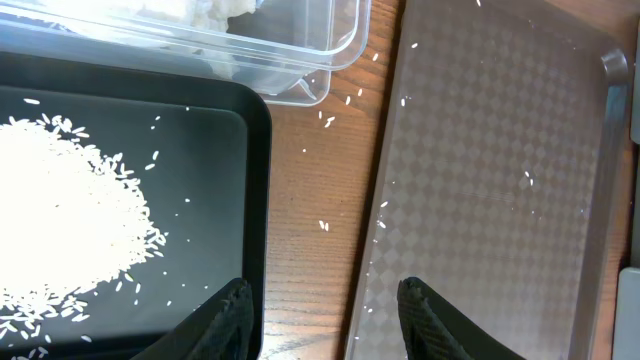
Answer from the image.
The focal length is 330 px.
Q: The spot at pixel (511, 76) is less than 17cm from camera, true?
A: no
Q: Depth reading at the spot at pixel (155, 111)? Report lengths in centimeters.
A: 21.3cm
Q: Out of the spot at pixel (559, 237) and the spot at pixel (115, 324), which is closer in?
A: the spot at pixel (115, 324)
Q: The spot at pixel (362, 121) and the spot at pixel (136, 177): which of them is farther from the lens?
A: the spot at pixel (362, 121)
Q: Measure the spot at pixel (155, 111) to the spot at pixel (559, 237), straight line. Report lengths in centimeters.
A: 40.8cm
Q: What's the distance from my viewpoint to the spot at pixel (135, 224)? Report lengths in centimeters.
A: 21.2cm
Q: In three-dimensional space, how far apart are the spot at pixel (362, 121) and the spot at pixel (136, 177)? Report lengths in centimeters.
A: 17.1cm
